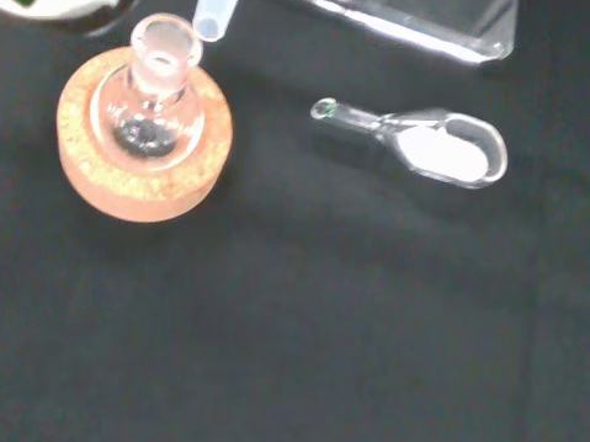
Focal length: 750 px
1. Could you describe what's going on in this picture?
Several pieces of clear labware are set out on a dark surface. A round-bottomed flask sits in a cork ring at the upper left, and a glass piece holding something white lies to the right. Parts of other items show along the top edge.
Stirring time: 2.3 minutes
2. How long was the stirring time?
2.3 minutes
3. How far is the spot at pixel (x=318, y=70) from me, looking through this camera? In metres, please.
~0.412 meters
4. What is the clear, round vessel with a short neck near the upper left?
A round-bottom glass flask
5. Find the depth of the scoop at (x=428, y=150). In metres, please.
~0.404 meters
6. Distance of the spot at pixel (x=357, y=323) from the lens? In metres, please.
~0.369 meters
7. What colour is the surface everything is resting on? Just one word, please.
Black
